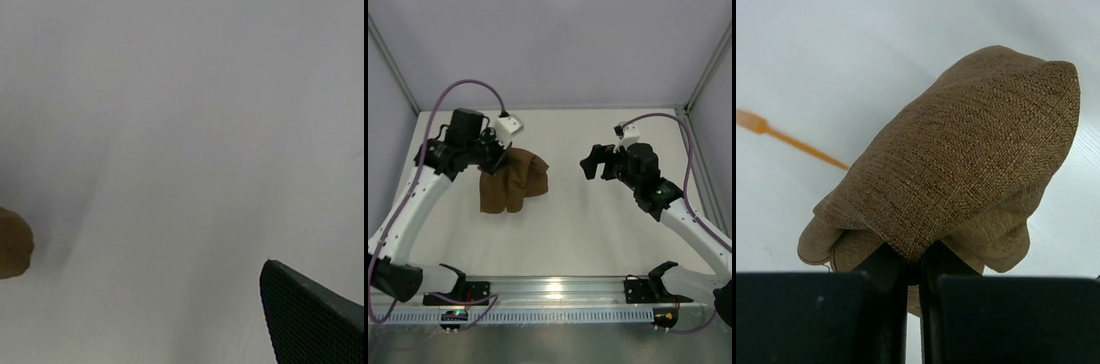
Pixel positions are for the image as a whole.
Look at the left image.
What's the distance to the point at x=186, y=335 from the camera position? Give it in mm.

345 millimeters

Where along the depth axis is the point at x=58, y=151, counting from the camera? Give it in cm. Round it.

42 centimeters

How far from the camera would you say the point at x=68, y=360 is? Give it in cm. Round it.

35 centimeters

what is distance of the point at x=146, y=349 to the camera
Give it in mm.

347 millimeters

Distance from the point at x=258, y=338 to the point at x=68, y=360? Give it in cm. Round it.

14 centimeters

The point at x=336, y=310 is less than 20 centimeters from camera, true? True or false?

true

